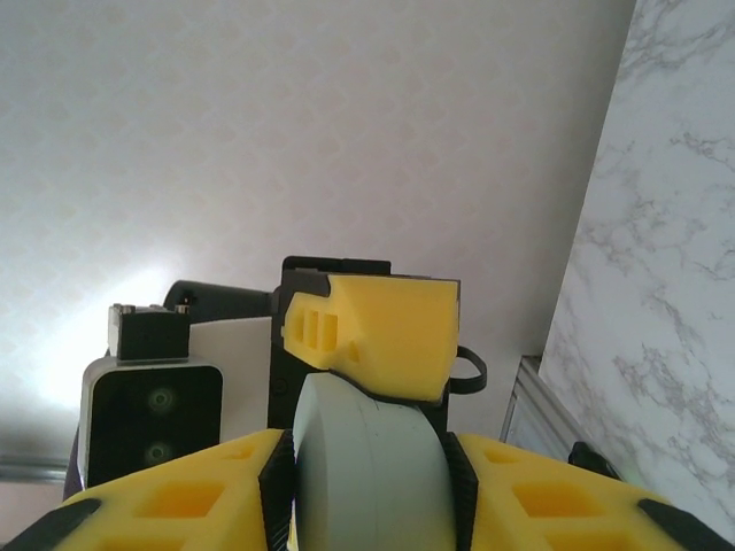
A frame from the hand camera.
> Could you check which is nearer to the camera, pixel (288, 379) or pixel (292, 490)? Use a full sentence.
For pixel (288, 379) versus pixel (292, 490), closer to the camera is pixel (292, 490).
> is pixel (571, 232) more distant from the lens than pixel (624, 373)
yes
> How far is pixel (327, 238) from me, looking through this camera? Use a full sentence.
Pixel (327, 238) sits 69.5 centimeters from the camera.
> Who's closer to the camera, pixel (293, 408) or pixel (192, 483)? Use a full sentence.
Between pixel (293, 408) and pixel (192, 483), the one more in the foreground is pixel (192, 483).
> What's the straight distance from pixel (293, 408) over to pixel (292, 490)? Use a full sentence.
The segment joining pixel (293, 408) and pixel (292, 490) has a length of 7.9 centimeters.
